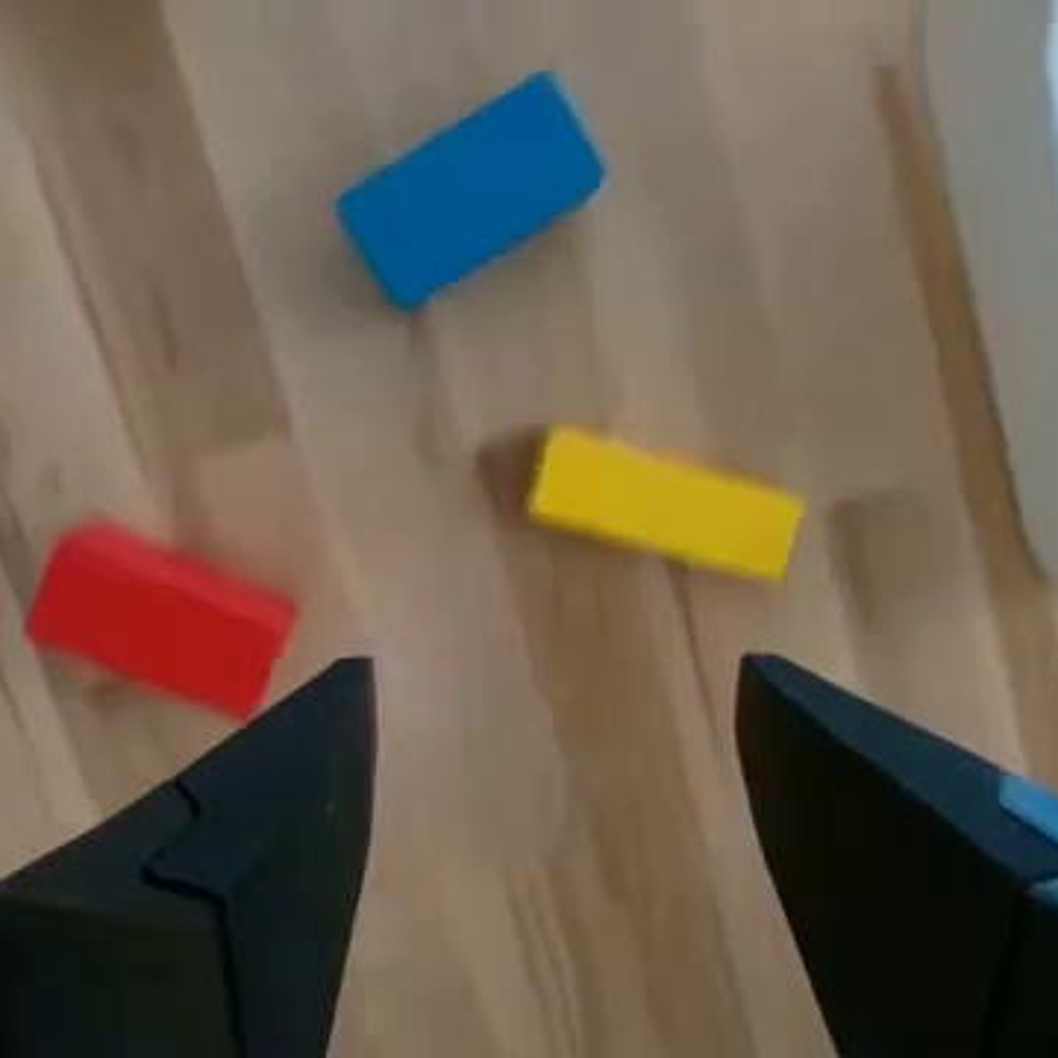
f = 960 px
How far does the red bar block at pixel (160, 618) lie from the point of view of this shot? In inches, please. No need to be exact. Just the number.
9
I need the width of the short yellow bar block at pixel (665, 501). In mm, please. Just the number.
25
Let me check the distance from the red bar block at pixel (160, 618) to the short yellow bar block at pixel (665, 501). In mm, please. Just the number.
133
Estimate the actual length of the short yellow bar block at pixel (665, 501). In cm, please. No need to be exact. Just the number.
7
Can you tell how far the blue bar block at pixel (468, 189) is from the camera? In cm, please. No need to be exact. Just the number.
23
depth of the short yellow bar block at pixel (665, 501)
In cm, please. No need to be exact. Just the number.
25
